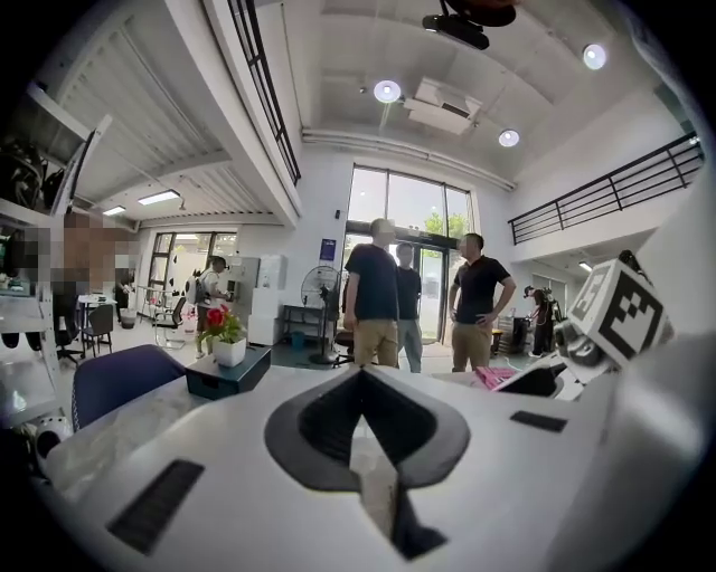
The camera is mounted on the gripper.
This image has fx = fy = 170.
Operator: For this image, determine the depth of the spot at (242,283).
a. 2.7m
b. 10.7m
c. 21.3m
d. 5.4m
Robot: a.
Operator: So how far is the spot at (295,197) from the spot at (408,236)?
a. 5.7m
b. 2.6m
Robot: b.
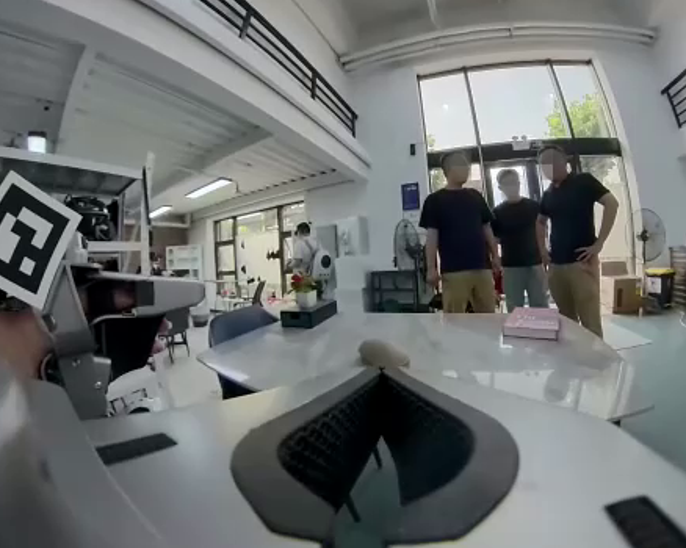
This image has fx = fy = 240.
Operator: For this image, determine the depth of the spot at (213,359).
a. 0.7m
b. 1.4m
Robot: a.
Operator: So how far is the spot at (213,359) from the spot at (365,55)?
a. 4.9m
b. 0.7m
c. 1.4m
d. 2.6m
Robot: a.
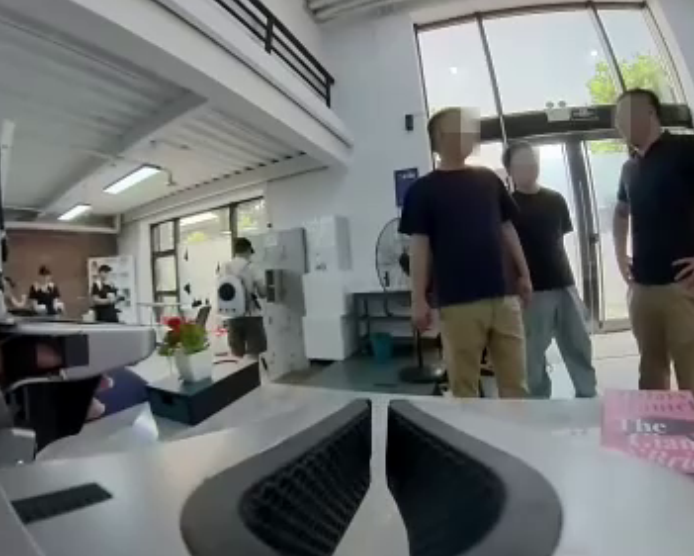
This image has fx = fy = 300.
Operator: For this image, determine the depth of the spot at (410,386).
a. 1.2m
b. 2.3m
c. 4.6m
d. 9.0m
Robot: b.
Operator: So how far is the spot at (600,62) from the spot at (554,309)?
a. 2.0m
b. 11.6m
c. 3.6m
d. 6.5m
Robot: c.
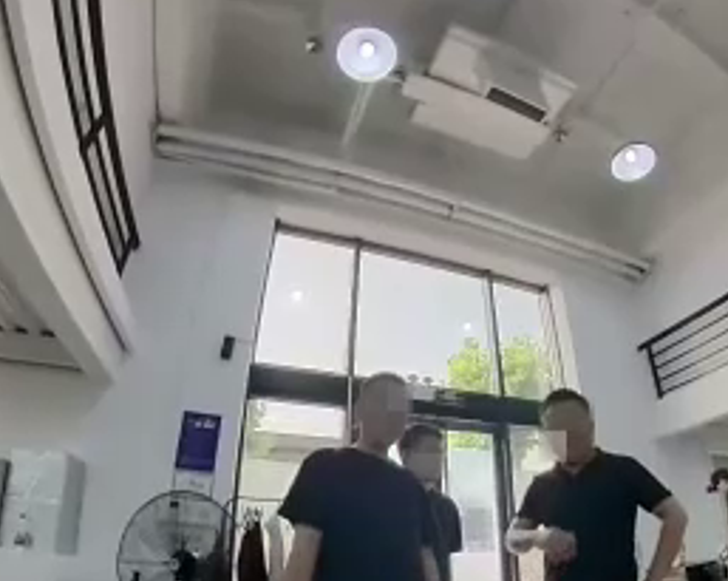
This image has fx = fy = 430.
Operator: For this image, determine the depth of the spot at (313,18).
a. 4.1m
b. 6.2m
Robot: a.
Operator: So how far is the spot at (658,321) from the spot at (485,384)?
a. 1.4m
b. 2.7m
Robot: b.
